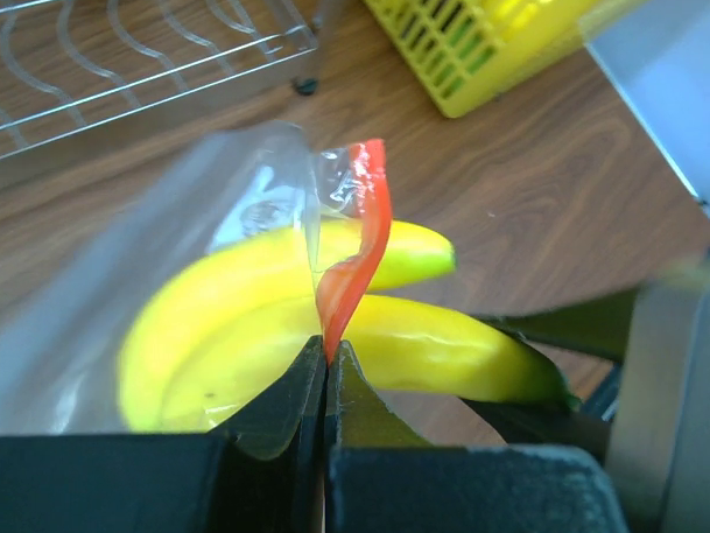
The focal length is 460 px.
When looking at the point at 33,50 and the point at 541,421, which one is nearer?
the point at 541,421

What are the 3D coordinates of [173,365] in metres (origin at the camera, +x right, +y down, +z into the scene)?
(-0.062, 0.034, 0.153)

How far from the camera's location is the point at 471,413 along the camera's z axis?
407 millimetres

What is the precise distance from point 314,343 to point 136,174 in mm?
294

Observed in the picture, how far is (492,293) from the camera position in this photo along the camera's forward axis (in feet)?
1.456

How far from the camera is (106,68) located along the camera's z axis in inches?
14.75

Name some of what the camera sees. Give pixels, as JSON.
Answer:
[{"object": "clear zip-top bag", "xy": [116, 258]}]

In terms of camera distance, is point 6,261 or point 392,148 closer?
point 6,261

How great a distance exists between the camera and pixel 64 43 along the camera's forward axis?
0.369m

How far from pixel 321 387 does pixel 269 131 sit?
1.127 ft

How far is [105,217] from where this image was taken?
1.143 feet

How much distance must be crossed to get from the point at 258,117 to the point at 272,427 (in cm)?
37.3

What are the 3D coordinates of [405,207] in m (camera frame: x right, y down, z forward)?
(0.048, -0.057, 0.435)

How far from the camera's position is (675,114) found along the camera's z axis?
23.37 inches

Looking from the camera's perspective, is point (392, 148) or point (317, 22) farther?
point (392, 148)

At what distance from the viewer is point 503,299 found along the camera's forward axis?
44.7 centimetres

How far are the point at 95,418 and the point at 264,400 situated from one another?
0.285 m

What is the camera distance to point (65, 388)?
1.030 feet
